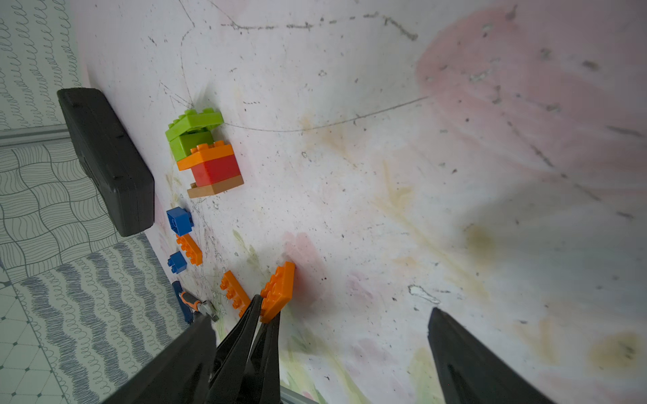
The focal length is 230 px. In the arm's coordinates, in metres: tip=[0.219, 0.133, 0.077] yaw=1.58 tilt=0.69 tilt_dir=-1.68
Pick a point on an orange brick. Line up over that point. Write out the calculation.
Orange brick: pixel (277, 291)
Where the gripper would land: (390, 250)
Error right in the picture ≈ -0.090 m
Error up in the picture ≈ -0.070 m
Picture right, in the arm's axes = (cos(yaw), sin(yaw)) = (cos(1.58), sin(1.58)) = (-0.009, 1.000)
Picture up, in the arm's axes = (-sin(yaw), cos(yaw)) = (-1.000, -0.009)
Move = error right · picture right + error up · picture up = -0.090 · (-0.009, 1.000) + (-0.070) · (-1.000, -0.009) = (0.071, -0.089) m
Target = tip + move = (0.219, 0.133) + (0.071, -0.089) = (0.290, 0.044) m
Distance to move = √(0.071² + (-0.089)²) = 0.114 m
Already lined up (within 0.02 m)? 0.114 ≥ 0.02, so no
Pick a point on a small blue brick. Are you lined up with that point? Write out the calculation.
Small blue brick: pixel (180, 221)
Where the gripper would land: (390, 250)
Error right in the picture ≈ -0.318 m
Error up in the picture ≈ -0.081 m (as if seen from straight overhead; perspective puts the point's pixel above the landing spot)
Picture right, in the arm's axes = (cos(yaw), sin(yaw)) = (cos(1.58), sin(1.58)) = (-0.009, 1.000)
Picture up, in the arm's axes = (-sin(yaw), cos(yaw)) = (-1.000, -0.009)
Move = error right · picture right + error up · picture up = -0.318 · (-0.009, 1.000) + (-0.081) · (-1.000, -0.009) = (0.084, -0.317) m
Target = tip + move = (0.219, 0.133) + (0.084, -0.317) = (0.303, -0.184) m
Distance to move = √(0.084² + (-0.317)²) = 0.328 m
Lined up (within 0.02 m)? 0.328 ≥ 0.02, so no
